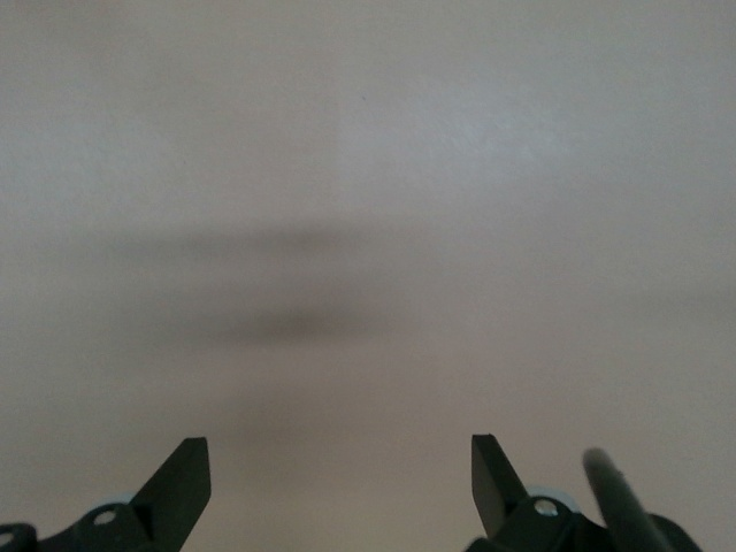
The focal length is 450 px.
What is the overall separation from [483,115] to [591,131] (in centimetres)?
11.4

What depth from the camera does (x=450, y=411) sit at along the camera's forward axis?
1.748ft

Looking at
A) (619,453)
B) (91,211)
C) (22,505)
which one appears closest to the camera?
(91,211)

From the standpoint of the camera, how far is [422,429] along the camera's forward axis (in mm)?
539

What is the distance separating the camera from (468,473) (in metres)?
0.55

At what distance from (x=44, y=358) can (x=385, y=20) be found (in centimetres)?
55.1

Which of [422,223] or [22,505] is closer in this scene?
[422,223]

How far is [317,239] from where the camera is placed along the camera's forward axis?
0.49m

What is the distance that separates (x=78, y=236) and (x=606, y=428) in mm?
657

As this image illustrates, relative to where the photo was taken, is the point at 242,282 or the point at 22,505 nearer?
the point at 242,282

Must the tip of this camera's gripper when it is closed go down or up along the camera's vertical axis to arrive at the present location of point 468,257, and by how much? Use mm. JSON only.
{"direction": "up", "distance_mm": 83}

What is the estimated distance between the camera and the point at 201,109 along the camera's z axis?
468 mm

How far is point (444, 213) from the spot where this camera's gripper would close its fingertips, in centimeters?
35.6

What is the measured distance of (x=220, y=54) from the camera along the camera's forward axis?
0.46m

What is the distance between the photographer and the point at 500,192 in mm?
477

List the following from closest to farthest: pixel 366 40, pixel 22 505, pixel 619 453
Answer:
1. pixel 366 40
2. pixel 619 453
3. pixel 22 505

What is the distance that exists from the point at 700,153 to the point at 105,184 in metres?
0.64

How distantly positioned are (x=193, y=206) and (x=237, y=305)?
0.395 feet

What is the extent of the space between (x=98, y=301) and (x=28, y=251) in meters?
0.10

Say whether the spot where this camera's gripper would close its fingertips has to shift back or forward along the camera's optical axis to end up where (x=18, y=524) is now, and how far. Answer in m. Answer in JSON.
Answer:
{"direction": "back", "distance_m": 0.063}

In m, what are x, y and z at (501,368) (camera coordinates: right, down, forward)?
(0.153, 0.106, 0.519)

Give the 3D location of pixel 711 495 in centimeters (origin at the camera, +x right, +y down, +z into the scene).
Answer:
(42.2, 26.9, 54.7)

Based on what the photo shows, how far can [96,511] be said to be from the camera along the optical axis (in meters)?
0.10

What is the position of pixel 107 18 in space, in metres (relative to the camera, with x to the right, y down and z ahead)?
(-0.270, -0.265, 0.451)

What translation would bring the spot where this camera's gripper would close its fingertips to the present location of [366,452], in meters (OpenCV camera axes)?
(0.005, 0.156, 0.385)

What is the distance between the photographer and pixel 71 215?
1.624ft

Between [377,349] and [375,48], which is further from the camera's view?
[377,349]
